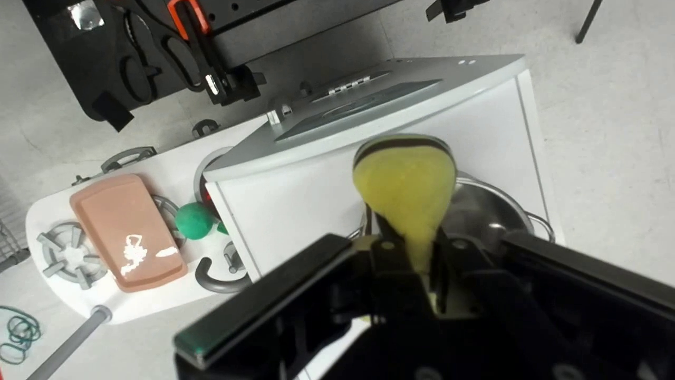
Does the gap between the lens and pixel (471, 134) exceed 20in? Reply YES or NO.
NO.

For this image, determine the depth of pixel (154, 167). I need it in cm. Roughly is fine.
70cm.

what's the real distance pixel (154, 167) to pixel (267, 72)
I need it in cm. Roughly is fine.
47cm.

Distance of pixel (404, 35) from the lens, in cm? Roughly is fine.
100cm.

